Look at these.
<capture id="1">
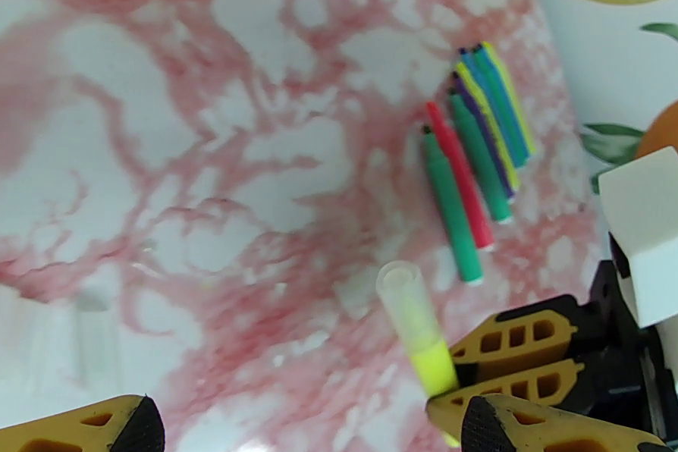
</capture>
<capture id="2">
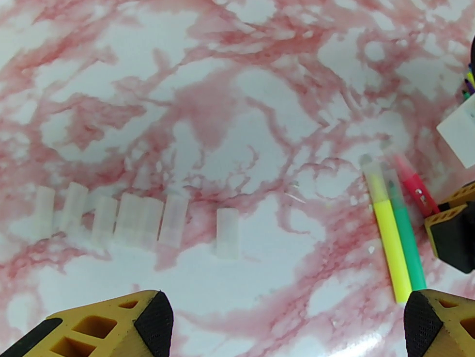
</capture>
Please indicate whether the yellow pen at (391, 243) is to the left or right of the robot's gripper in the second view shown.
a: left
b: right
b
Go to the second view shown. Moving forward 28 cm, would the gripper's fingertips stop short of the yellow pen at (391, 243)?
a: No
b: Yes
a
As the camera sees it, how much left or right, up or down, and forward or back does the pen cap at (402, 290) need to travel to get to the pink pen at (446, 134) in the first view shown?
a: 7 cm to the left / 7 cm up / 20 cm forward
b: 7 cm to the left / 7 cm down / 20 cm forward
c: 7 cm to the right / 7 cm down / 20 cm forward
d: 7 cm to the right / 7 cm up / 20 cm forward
d
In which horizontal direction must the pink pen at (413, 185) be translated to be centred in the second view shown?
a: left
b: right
a
